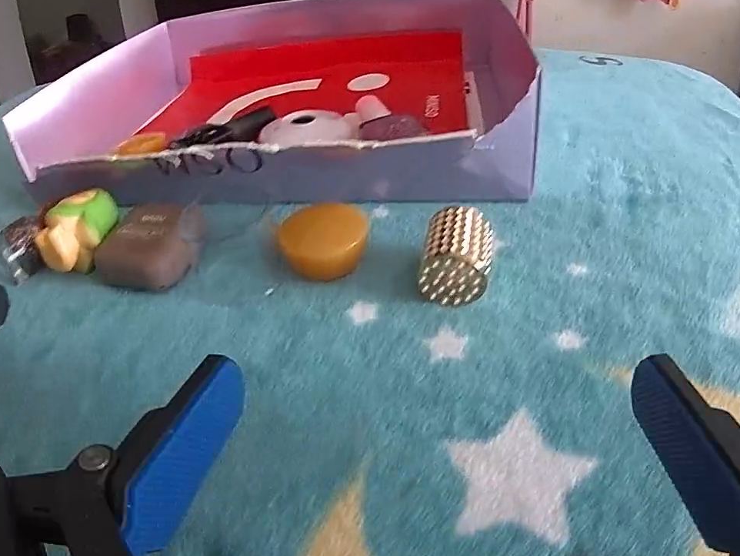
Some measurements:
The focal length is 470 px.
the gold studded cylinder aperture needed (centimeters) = 2.4
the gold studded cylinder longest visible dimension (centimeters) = 3.8
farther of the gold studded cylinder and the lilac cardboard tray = lilac cardboard tray
